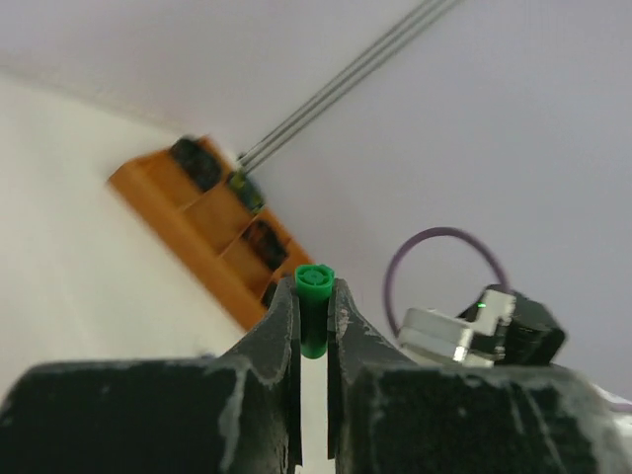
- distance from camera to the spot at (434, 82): 79.4 cm
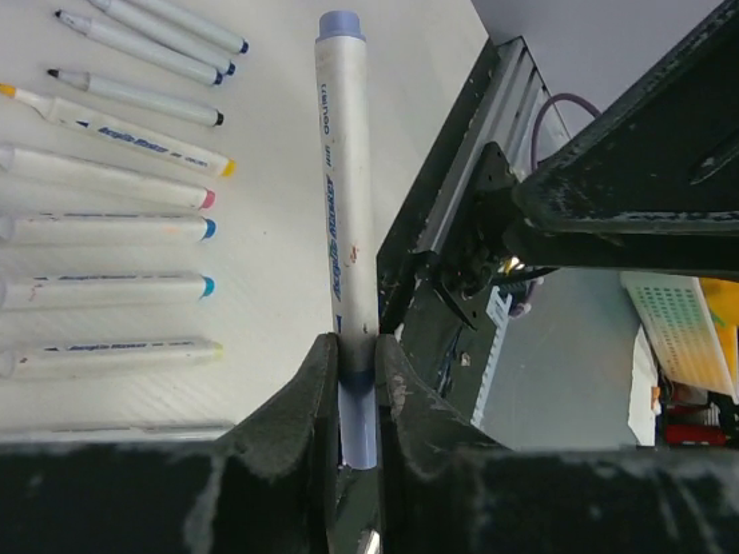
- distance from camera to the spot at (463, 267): 44.9 cm
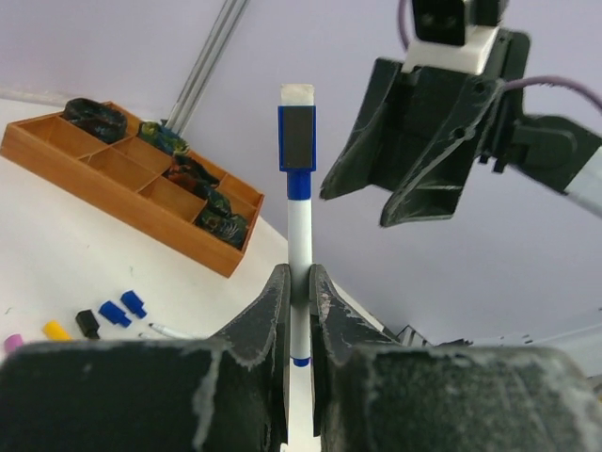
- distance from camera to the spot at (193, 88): 87.2 cm
